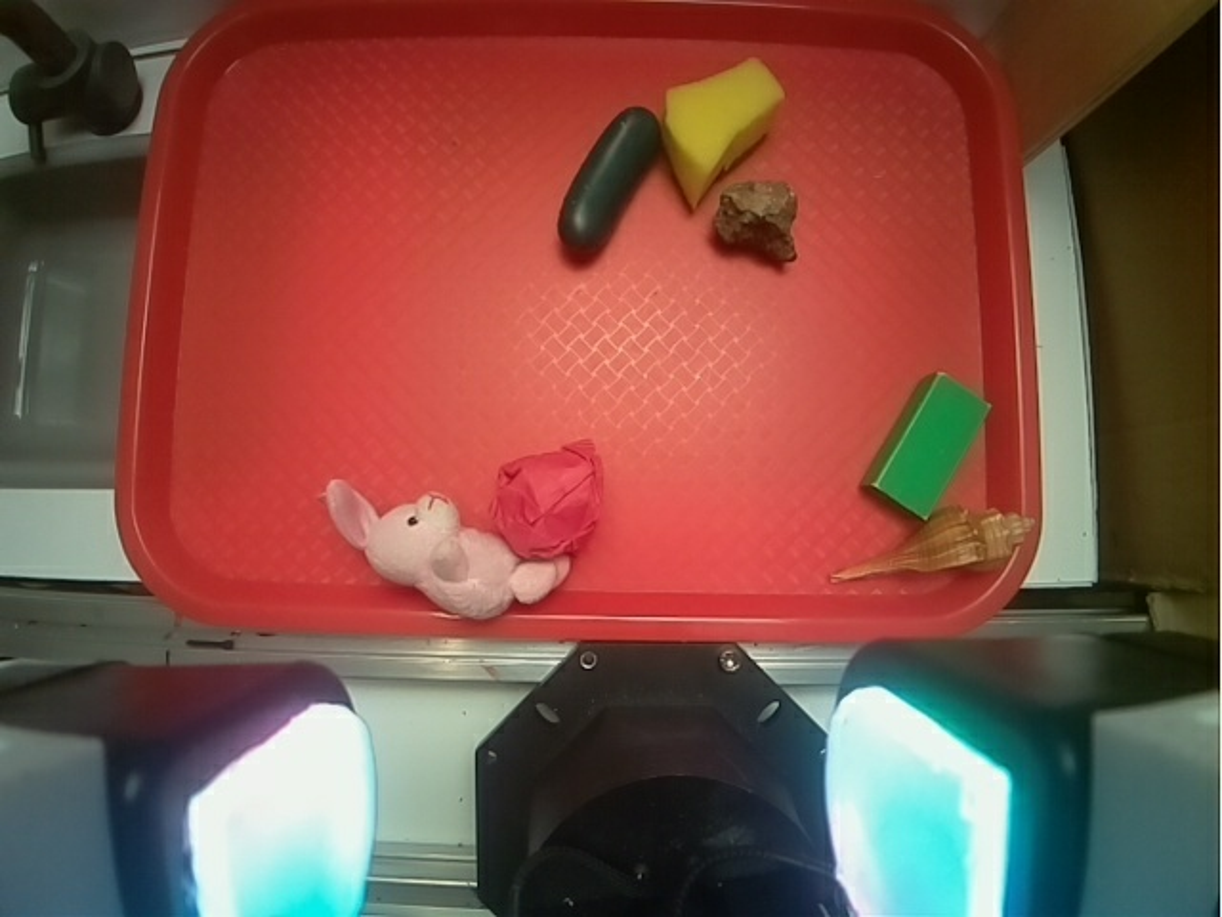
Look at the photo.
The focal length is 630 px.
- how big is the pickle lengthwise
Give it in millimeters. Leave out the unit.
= 74
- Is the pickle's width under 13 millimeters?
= No.
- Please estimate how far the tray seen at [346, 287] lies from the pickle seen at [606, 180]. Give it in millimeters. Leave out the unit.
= 128
